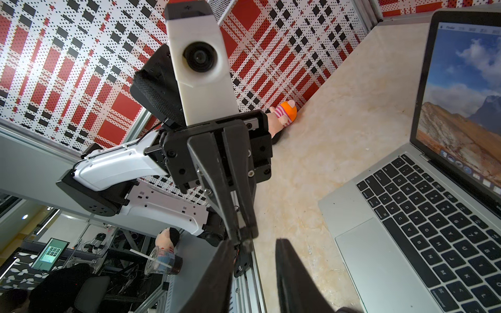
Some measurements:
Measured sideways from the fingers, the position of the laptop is 251 mm right.
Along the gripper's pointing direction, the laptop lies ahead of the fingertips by 141 mm.
